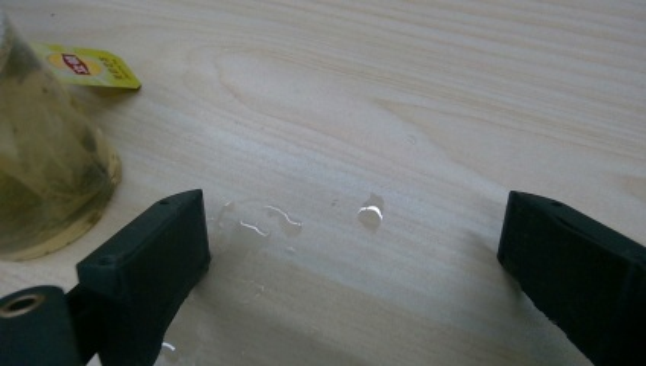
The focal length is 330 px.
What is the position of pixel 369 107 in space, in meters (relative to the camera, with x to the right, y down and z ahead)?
(0.018, -0.029, 0.126)

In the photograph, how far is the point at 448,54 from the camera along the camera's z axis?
14.0 centimetres

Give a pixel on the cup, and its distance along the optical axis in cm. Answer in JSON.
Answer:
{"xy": [46, 176], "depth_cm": 8.5}

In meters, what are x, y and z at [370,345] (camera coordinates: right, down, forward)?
(0.013, 0.043, 0.087)

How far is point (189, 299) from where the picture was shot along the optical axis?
0.304 ft

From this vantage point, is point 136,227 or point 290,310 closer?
point 136,227

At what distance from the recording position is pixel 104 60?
131mm

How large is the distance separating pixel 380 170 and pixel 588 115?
8.4 centimetres

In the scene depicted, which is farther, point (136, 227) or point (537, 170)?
point (537, 170)

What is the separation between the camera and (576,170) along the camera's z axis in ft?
0.369

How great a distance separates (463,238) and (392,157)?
35 millimetres

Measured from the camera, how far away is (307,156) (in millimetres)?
116

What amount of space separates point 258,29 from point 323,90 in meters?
0.047

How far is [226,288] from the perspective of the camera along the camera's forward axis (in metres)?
0.094

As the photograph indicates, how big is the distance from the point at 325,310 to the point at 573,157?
0.100 metres

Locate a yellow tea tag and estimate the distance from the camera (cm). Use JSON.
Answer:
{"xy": [92, 67], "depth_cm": 12.4}

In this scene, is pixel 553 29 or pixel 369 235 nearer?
pixel 369 235

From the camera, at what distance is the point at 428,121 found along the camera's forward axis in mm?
123

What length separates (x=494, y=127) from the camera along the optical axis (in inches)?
4.78
